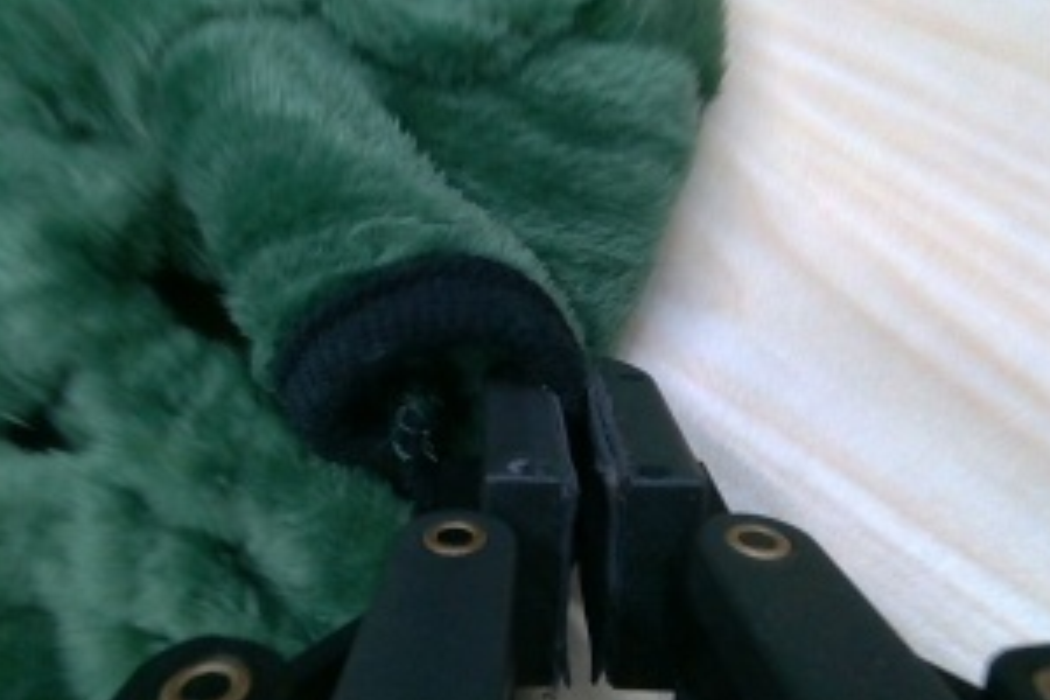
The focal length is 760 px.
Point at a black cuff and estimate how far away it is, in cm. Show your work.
Position in the image: (446, 320)
Endpoints: (286, 403), (562, 311)
Size in pixels = √((562 − 286)² + (403 − 311)²) = 291 px
Real size ≈ 3.4 cm
Depth = focal length × real size / size in pixels = 760 × 3.4 / 291 = 8.9 cm
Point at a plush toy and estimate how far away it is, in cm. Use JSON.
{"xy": [194, 194], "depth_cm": 9.9}
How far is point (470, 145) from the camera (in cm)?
11.6
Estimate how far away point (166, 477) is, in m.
0.10
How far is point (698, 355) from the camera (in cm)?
13.3
